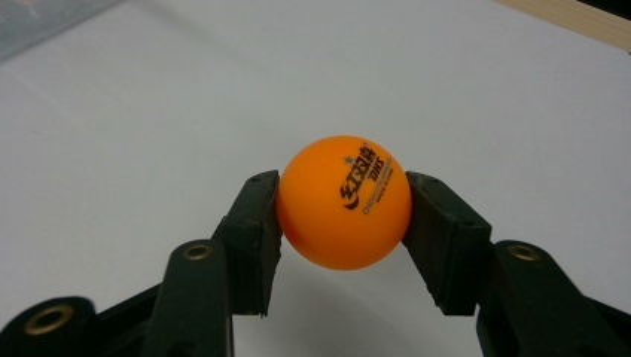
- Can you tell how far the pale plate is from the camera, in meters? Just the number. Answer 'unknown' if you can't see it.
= unknown
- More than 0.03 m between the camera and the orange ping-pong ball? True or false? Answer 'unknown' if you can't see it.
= True
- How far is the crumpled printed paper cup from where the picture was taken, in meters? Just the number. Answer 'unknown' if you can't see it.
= unknown
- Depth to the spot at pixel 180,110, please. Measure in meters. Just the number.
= 0.198
